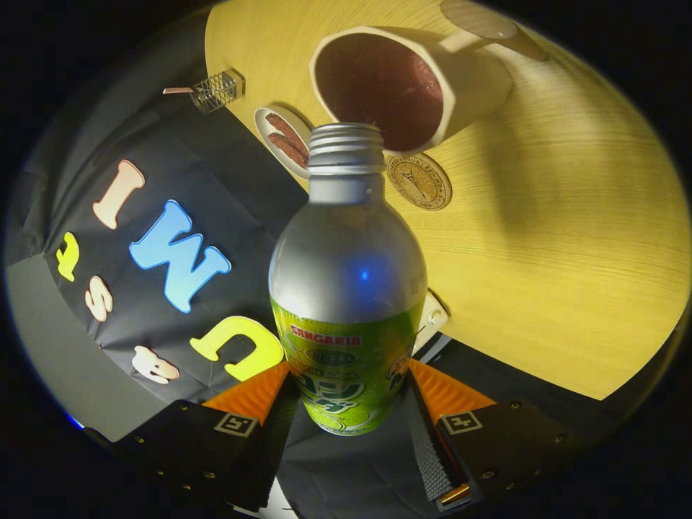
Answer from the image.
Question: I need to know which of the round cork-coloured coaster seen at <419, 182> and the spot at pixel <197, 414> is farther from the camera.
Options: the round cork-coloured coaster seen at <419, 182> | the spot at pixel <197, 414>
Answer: the round cork-coloured coaster seen at <419, 182>

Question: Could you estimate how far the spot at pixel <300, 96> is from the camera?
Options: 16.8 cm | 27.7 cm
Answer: 27.7 cm

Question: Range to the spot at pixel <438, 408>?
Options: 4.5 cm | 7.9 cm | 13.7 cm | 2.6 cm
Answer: 7.9 cm

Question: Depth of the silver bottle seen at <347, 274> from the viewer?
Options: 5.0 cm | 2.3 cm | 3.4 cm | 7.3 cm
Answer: 7.3 cm

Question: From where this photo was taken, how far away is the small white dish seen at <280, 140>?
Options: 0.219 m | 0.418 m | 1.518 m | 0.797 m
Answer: 0.418 m

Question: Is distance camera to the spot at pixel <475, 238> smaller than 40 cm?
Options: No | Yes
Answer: Yes

